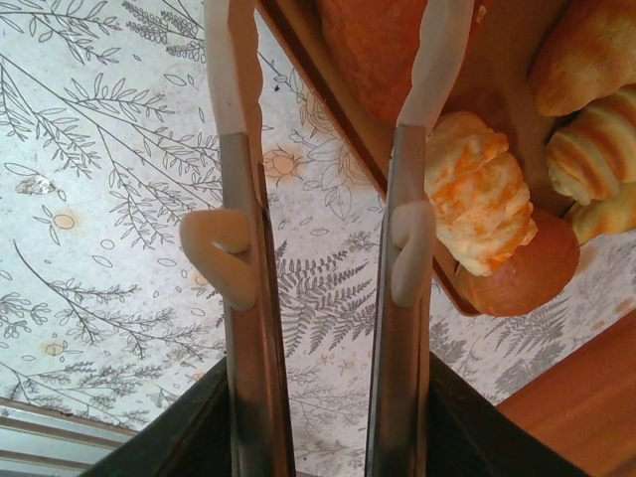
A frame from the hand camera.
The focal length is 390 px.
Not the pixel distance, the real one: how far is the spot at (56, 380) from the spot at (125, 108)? Roughly 17.9 cm.
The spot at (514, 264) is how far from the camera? Roughly 26.1 cm.
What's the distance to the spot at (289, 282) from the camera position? Roughly 25.8 cm.
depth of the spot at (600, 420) Roughly 50.3 cm.
